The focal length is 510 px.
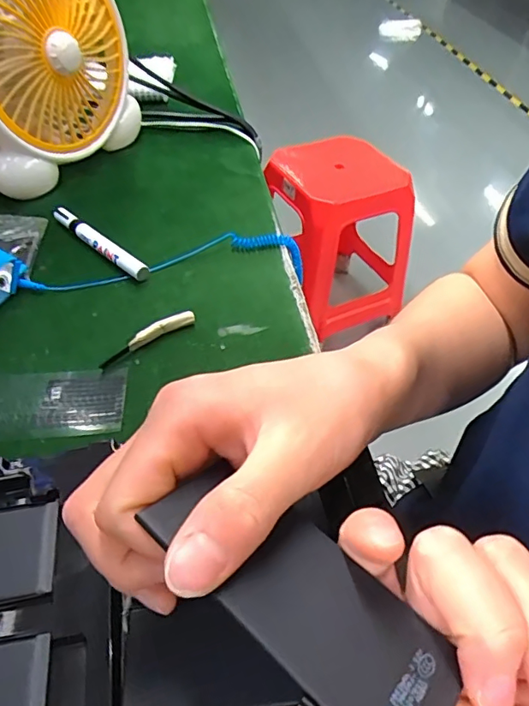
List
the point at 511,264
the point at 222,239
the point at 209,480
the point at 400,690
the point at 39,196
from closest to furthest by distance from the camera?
the point at 400,690
the point at 209,480
the point at 511,264
the point at 222,239
the point at 39,196

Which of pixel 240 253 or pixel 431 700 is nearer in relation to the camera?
pixel 431 700

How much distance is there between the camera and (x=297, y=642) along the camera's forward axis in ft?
0.458

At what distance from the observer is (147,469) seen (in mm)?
164

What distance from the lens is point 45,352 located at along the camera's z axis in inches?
16.05

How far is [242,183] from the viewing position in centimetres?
59.0

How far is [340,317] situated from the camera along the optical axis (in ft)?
4.371

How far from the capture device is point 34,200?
0.550 meters

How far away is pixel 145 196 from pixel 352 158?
2.534 feet

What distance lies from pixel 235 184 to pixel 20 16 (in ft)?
0.828

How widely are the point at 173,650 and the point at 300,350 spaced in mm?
254

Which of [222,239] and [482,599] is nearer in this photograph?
[482,599]

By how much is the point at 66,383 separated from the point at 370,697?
1.028ft

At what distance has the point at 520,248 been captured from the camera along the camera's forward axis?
30.6 cm

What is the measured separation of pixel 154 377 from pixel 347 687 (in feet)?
0.950

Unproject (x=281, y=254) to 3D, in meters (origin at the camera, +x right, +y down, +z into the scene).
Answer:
(0.016, -0.096, 0.499)

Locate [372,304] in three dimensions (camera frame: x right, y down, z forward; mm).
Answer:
(287, -128, 1358)

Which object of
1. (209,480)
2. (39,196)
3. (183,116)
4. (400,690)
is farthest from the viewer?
(183,116)

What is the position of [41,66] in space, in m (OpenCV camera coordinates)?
(-0.214, -0.275, 0.493)

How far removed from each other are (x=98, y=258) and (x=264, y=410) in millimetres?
365

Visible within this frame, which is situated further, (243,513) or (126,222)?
(126,222)

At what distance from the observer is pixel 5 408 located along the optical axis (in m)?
0.368

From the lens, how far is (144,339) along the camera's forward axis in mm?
408
